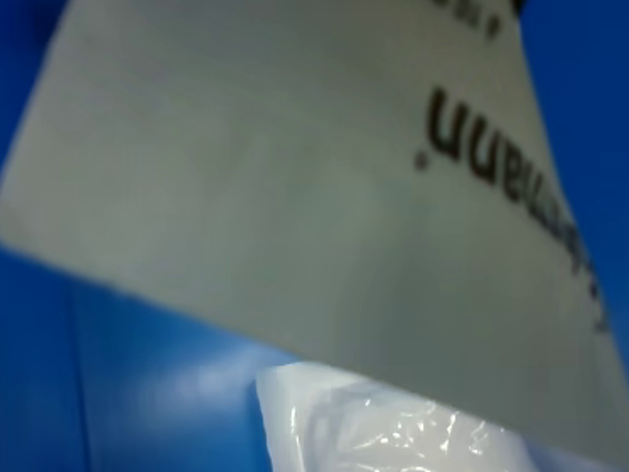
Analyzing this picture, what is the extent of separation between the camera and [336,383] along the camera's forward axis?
0.846 feet

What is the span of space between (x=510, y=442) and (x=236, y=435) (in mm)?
68

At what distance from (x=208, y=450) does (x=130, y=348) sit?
3.4cm

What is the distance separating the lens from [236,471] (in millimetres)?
256

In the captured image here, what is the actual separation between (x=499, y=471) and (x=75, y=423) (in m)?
0.10

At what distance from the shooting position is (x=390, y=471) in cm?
22.9

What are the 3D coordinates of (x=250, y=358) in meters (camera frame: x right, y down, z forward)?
(-0.017, 0.032, 0.269)

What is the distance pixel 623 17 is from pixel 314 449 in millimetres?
116

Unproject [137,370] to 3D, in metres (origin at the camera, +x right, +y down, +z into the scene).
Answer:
(-0.046, 0.035, 0.267)

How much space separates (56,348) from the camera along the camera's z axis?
23.8 cm

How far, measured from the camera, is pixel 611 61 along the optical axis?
0.734 feet

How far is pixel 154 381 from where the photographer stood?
0.871 ft

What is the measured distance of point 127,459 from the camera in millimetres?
257

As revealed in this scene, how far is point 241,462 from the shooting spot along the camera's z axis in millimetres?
257

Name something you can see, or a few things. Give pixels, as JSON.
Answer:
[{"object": "cotton packet", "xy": [312, 149]}]
